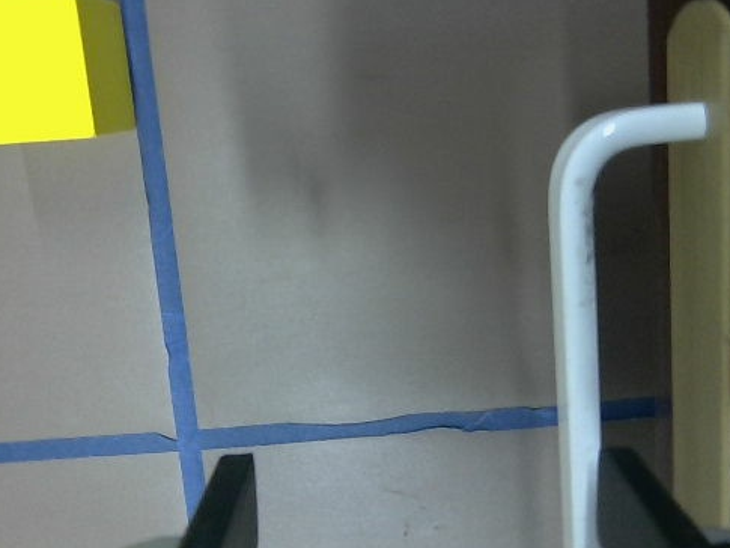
With image x growing to the right, if the target is the white handle and the gripper is at the block seen at (32, 60), is the error (target x minus gripper x) positive or negative?
Answer:
Positive.
If a marble started at the block seen at (32, 60) and rolled straight toward the right edge of the photo, would it cross the photo's centre line?
Answer:
Yes.
If the photo were rotated 360 degrees, which side would the white handle end up on, right or left?
Answer:
Right.
If a cord tied at the lens exactly reached the block seen at (32, 60), would it be too short for the white handle?
Answer:
No.
